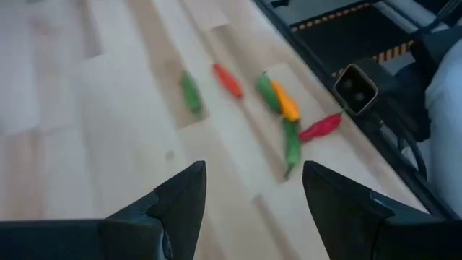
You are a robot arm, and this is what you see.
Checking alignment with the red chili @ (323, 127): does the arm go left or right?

right

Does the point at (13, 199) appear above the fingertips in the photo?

no

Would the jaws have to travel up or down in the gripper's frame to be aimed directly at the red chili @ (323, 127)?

down

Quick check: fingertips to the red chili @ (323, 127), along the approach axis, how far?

around 13.9cm

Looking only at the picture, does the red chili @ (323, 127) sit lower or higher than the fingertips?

higher

